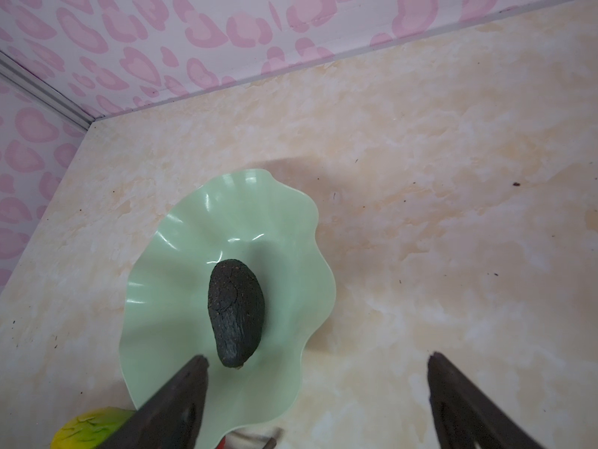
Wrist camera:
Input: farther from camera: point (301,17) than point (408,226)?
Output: yes
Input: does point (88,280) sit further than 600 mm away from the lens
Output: no
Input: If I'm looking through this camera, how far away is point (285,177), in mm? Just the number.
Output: 329
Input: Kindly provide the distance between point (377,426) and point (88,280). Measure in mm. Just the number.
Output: 458
